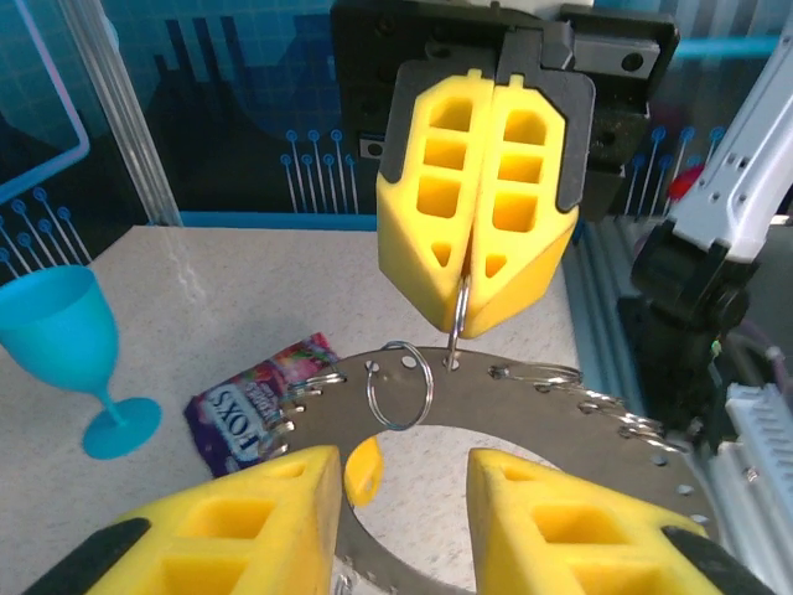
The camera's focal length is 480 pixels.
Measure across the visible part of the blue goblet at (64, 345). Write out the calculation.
Real span ≈ 18.2 cm
Endpoints: (30, 275), (119, 456)
Span in pixels = √((119 - 30)² + (456 - 275)²) = 202 px
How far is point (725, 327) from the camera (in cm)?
40.8
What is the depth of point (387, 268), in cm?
13.5
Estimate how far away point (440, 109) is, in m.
0.125
